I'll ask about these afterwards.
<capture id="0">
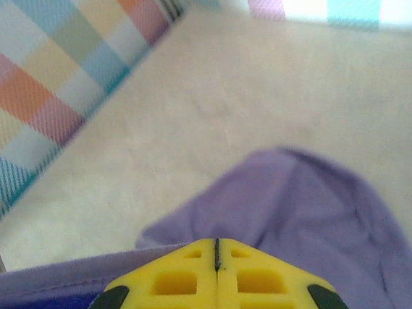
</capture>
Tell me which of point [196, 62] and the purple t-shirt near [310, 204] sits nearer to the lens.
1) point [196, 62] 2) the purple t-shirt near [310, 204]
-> 2
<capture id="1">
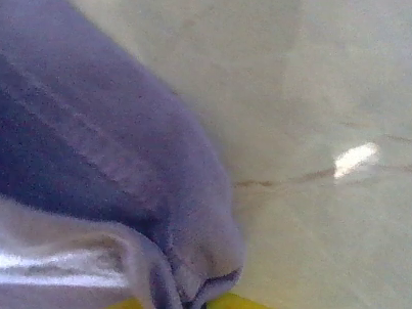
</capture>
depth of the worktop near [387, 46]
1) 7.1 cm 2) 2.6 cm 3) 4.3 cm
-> 1
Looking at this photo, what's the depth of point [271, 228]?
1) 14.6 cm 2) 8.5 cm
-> 2
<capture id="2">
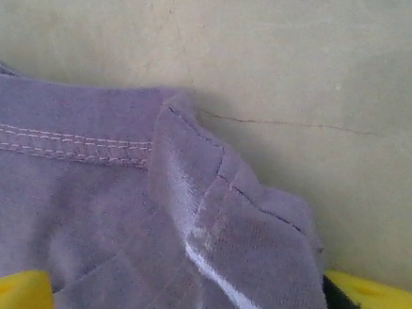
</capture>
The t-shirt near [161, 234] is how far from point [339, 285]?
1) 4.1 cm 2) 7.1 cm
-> 1
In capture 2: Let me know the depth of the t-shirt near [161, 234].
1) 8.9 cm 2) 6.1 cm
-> 1
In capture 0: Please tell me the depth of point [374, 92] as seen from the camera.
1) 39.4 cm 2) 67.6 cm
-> 1
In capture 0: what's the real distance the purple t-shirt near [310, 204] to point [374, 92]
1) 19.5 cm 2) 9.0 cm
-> 1
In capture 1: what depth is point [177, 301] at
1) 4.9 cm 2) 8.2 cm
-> 2
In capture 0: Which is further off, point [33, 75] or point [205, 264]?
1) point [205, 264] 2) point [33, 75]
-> 2
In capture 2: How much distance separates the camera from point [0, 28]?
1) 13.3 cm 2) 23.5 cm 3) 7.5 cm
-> 1
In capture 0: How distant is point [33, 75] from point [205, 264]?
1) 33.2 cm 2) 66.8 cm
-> 2
